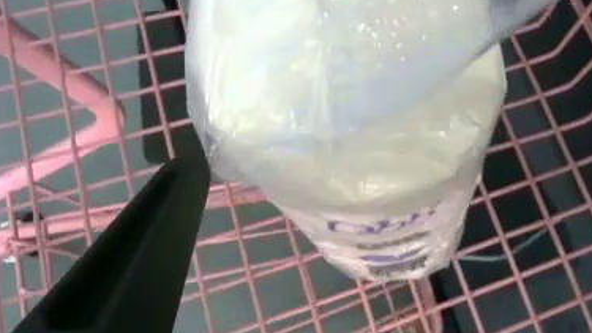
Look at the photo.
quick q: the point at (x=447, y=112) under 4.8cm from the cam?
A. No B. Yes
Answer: A
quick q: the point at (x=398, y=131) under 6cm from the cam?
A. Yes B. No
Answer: B
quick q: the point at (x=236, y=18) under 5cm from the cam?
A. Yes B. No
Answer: B
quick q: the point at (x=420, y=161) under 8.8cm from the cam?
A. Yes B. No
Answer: B
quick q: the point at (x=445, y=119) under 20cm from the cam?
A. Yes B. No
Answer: A
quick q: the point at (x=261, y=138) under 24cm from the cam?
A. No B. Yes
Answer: B
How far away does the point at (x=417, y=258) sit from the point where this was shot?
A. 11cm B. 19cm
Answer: B
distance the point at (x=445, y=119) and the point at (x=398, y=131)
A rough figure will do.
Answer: 1cm
